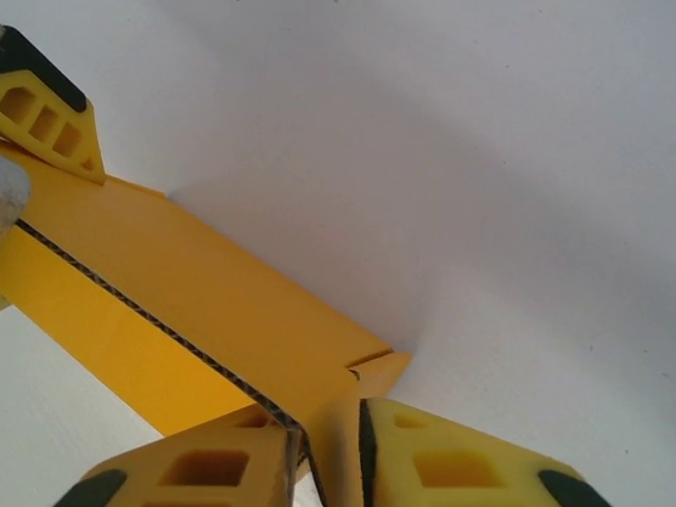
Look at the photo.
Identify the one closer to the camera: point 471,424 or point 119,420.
Closer: point 471,424
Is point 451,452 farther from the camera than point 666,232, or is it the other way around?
Looks like point 666,232.
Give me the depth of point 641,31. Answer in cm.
It's about 21.3 cm away.
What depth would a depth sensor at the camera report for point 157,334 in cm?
Maybe 9.5 cm.
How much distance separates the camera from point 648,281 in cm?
The depth is 19.8 cm.
